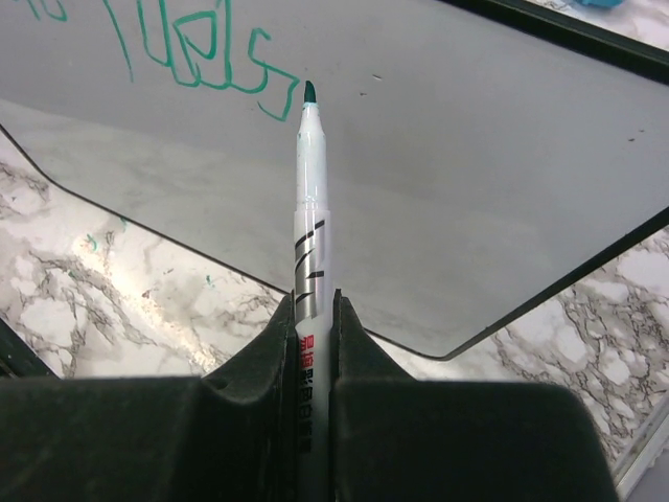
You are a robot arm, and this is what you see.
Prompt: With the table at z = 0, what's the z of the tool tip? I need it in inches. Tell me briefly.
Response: The drop is 9.2 inches.

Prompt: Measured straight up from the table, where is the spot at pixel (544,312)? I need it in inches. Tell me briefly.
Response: Its height is 0.0 inches.

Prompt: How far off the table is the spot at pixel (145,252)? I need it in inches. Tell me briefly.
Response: Its height is 0.0 inches.

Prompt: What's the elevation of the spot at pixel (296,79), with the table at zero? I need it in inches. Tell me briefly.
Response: It's 9.2 inches up.

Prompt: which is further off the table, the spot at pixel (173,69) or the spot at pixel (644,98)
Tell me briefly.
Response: The spot at pixel (644,98) is higher.

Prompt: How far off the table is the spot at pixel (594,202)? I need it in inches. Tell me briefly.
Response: It's 9.2 inches up.

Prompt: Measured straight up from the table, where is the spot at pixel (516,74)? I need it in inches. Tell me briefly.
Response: It's 10.6 inches up.

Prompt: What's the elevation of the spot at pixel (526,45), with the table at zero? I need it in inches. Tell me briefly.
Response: It's 10.9 inches up.

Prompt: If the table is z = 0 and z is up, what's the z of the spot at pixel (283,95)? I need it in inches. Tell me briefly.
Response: It's 8.8 inches up.

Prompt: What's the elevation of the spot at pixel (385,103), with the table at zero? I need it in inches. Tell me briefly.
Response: Its height is 9.4 inches.

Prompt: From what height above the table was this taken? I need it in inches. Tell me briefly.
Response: It's 15.1 inches up.

